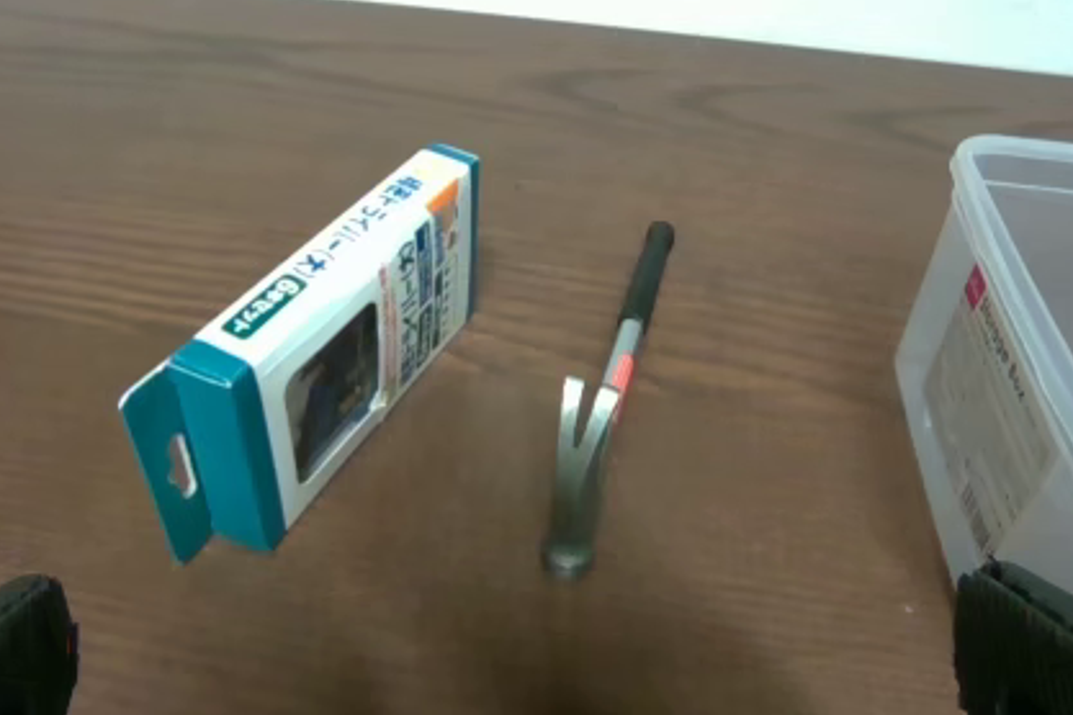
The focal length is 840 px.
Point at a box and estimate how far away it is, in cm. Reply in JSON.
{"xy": [253, 415], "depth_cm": 22.6}
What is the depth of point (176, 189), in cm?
41.1
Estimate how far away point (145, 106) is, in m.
0.471
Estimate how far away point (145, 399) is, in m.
0.214
